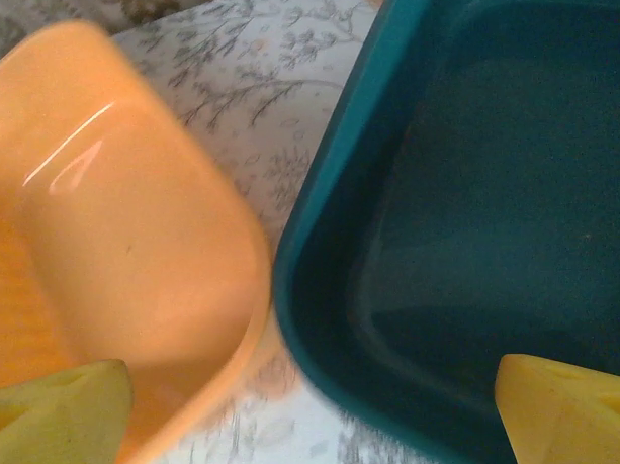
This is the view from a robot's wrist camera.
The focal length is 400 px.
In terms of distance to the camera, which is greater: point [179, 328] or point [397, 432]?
Point [179, 328]

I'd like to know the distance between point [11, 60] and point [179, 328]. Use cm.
18.5 cm

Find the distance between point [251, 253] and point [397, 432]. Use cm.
12.4 cm

